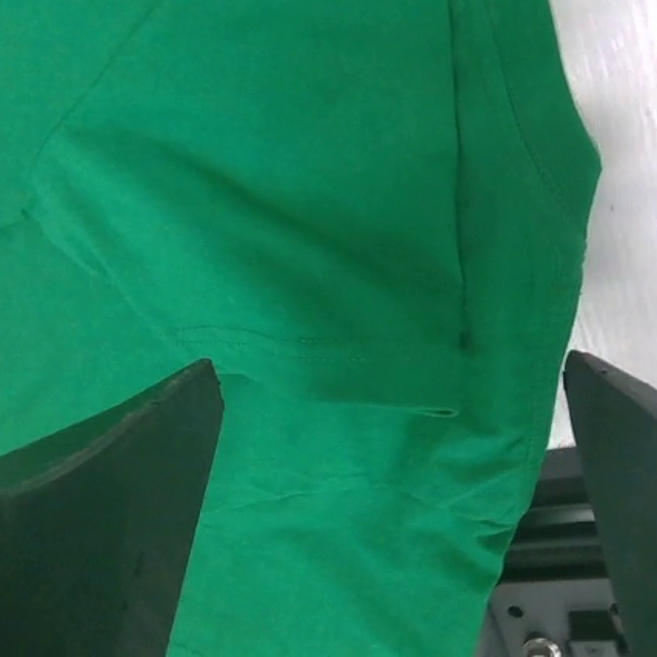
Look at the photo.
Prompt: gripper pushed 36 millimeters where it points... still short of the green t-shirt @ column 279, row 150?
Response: yes

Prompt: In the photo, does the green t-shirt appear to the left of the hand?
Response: yes

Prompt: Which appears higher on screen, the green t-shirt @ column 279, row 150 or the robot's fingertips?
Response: the green t-shirt @ column 279, row 150

